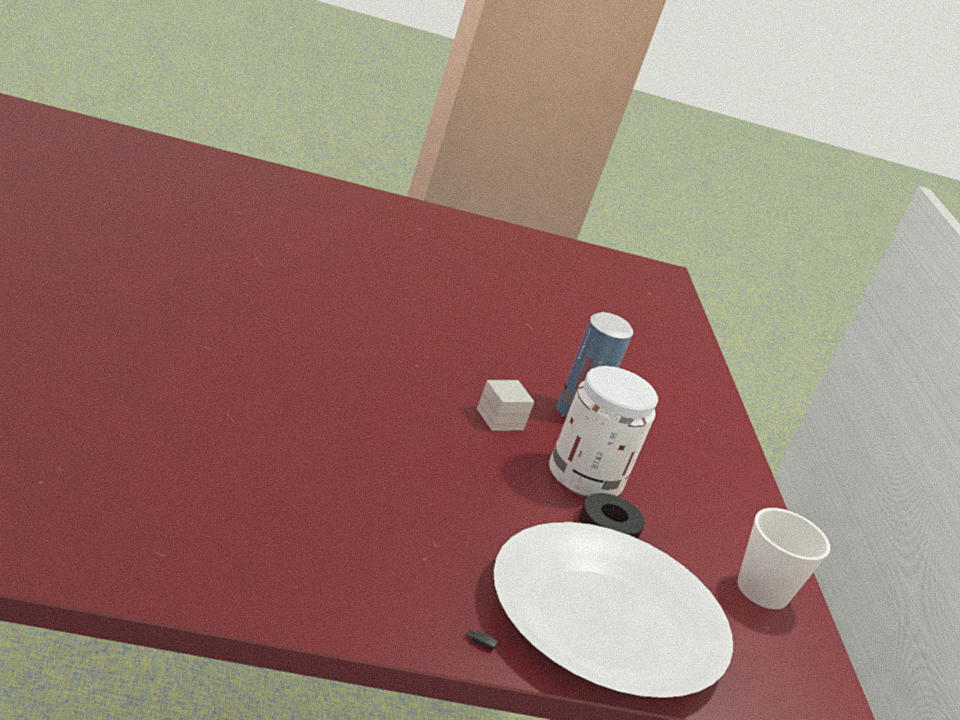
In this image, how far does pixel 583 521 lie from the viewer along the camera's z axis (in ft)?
4.823

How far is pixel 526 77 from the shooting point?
10.066 feet

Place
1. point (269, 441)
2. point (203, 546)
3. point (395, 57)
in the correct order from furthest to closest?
point (395, 57)
point (269, 441)
point (203, 546)

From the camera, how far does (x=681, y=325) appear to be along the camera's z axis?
1989 mm

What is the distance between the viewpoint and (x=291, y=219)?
190.2 centimetres

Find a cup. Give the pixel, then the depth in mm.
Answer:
(777,567), 1412 mm

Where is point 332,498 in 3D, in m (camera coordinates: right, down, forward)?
(-0.150, 0.141, 1.382)

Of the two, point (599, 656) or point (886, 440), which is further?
point (886, 440)

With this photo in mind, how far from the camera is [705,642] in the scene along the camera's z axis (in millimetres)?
1340

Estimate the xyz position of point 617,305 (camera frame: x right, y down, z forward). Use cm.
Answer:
(20.0, -7.9, 198.2)

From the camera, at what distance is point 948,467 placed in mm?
1882

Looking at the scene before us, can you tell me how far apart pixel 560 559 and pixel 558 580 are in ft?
0.097

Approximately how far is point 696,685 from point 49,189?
1.048 meters

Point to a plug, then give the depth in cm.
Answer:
[482, 639], 125.5 cm

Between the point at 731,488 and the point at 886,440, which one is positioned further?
the point at 886,440

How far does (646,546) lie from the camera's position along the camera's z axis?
4.706 feet

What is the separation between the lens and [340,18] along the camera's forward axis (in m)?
5.486

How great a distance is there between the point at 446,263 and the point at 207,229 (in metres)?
0.340

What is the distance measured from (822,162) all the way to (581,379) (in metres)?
4.454
